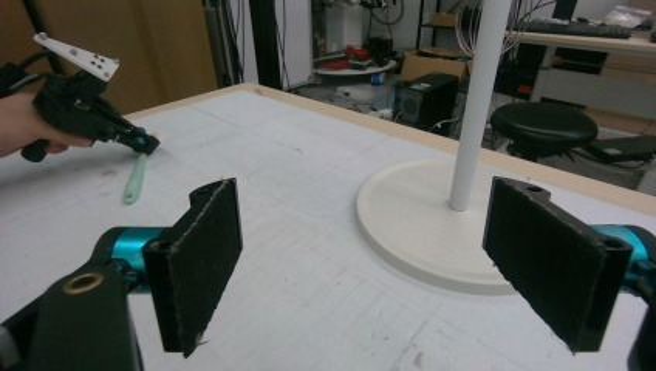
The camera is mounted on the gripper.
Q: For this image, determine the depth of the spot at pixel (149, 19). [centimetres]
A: Somewhere near 171.4 cm.
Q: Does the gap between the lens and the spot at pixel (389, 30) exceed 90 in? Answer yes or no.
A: Yes.
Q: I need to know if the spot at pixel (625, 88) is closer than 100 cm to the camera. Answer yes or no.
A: No.
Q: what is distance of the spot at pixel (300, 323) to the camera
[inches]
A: The spot at pixel (300, 323) sits about 9.7 in away.
